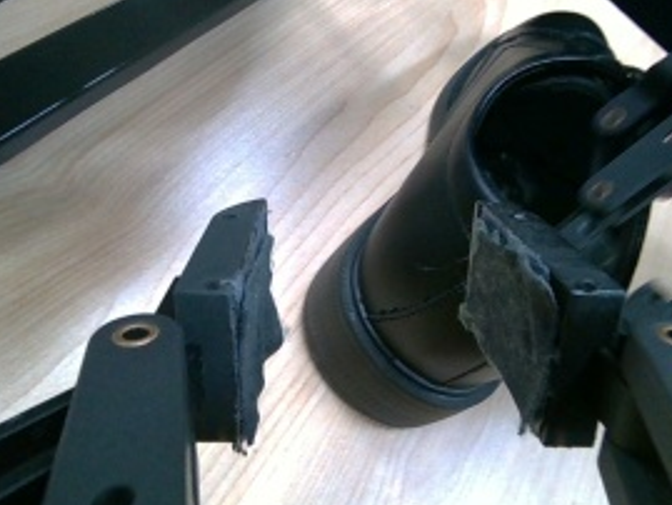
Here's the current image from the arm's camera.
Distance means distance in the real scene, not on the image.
Going straight from the spot at pixel (58, 206) to the spot at pixel (11, 86) covers 48mm.
The z-distance from the camera to the spot at pixel (58, 206) is 192mm.
The 3D distance between the spot at pixel (518, 16) and the spot at pixel (28, 483) comes to 426mm.
